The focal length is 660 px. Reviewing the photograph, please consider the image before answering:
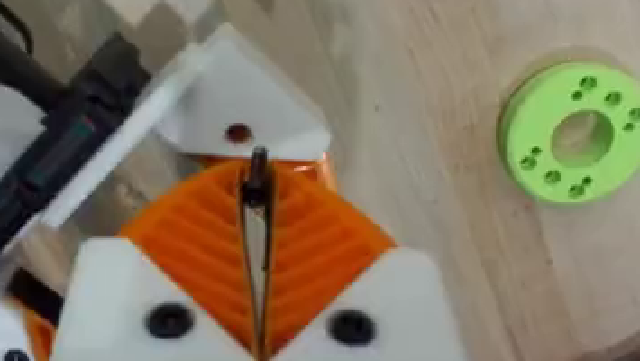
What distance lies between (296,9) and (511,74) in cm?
13.8

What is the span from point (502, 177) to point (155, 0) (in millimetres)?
246

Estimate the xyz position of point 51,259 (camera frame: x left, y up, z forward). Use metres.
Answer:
(0.180, -0.053, 0.428)

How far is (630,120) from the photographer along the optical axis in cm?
41.7

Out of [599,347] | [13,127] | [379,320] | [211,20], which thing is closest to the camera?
[379,320]

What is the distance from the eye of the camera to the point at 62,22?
0.37 metres

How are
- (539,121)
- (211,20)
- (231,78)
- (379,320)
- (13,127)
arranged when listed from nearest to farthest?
1. (379,320)
2. (13,127)
3. (231,78)
4. (211,20)
5. (539,121)

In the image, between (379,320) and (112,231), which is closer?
(379,320)

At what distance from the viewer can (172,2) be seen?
37.6 cm

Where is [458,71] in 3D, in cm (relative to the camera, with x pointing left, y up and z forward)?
(-8.4, 6.7, 41.3)

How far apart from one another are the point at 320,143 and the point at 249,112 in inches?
1.06

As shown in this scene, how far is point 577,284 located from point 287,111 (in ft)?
1.09

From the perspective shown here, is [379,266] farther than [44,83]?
No

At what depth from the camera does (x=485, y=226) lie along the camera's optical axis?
0.46 m

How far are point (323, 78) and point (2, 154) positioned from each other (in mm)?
240

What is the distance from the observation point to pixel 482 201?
0.45 m

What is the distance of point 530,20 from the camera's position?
16.02 inches

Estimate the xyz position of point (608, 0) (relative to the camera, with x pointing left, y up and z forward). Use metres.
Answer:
(-0.169, 0.107, 0.408)

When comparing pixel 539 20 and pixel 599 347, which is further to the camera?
pixel 599 347

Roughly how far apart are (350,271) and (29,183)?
11.5 centimetres

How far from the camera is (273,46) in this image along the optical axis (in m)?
0.39

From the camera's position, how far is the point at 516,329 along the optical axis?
0.49 m

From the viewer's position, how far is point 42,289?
0.26 meters
